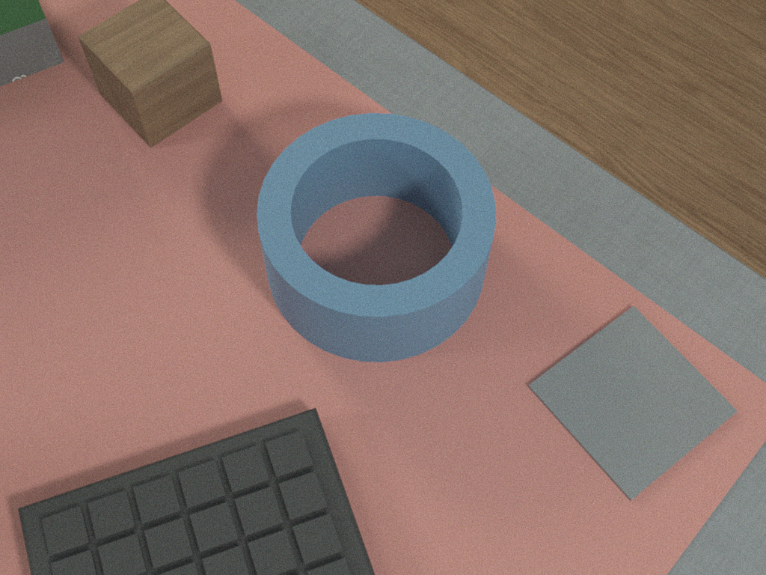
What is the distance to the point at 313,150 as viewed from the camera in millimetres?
448

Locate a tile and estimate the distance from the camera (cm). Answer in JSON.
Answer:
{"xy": [632, 401], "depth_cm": 44.2}

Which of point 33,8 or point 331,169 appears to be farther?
point 33,8

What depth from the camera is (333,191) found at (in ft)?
1.571

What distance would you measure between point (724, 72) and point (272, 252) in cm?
137.1

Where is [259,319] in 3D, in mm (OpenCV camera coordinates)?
(-58, 15, 462)

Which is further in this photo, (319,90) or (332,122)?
(319,90)

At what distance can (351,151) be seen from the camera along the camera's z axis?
0.457m

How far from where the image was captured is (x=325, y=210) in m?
0.488

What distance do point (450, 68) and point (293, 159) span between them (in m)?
0.132

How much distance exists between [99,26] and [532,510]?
1.014 feet

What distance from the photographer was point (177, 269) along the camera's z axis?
47.4cm

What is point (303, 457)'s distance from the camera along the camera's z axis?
41.3 cm

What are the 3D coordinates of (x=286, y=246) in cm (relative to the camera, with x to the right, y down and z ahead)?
(-4.2, -1.8, 42.5)

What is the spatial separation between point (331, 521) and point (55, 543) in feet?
0.364

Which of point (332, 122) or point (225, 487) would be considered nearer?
point (225, 487)

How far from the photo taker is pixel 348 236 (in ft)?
1.585

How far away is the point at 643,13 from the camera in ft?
5.462
